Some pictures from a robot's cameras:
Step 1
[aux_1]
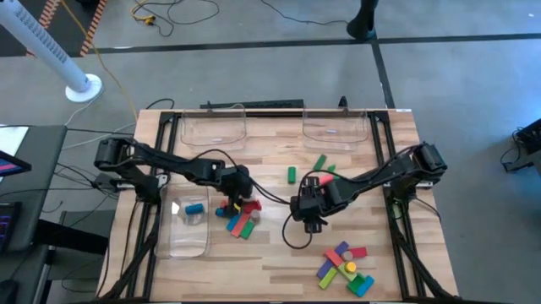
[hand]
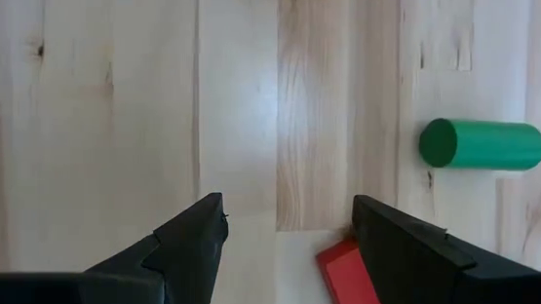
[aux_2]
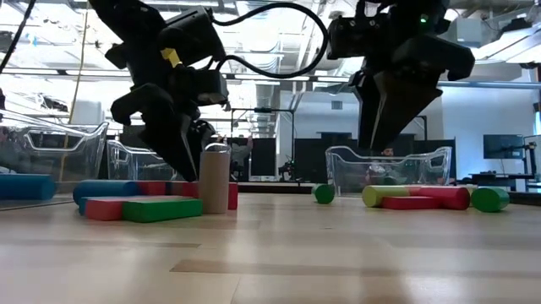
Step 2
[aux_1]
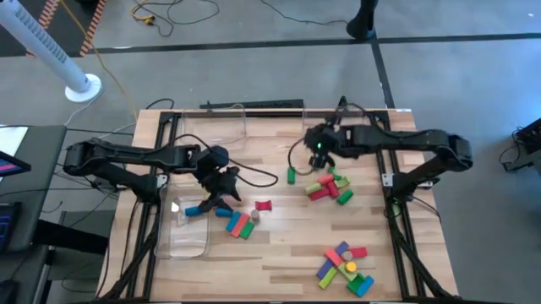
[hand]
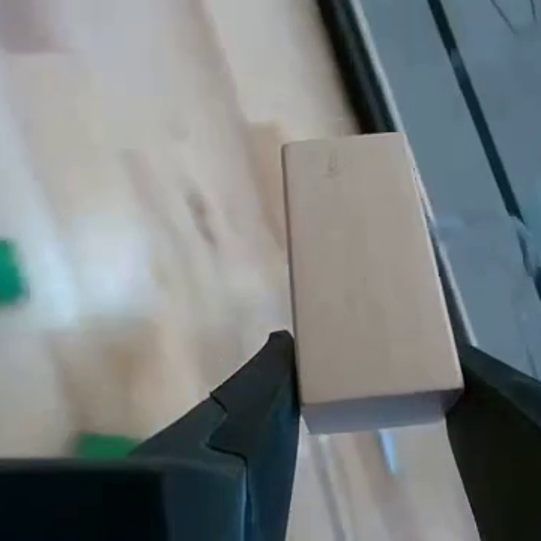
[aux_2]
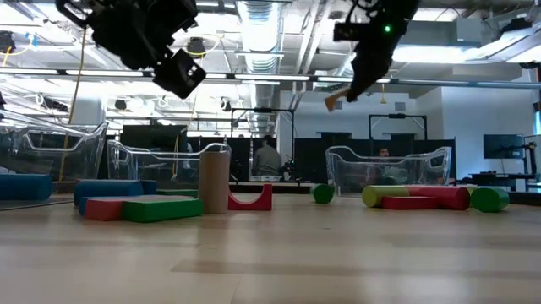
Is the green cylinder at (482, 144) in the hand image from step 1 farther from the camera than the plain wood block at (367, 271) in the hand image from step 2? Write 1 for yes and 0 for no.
1
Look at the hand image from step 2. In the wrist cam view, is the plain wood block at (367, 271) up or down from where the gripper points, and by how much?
up 2.2 cm
